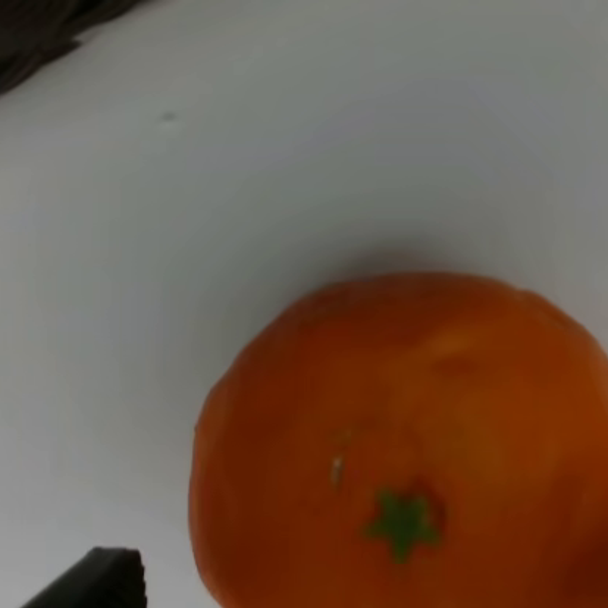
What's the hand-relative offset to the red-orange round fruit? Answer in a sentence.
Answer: It's 0.002 m to the right, 0.004 m up and 0.014 m forward.
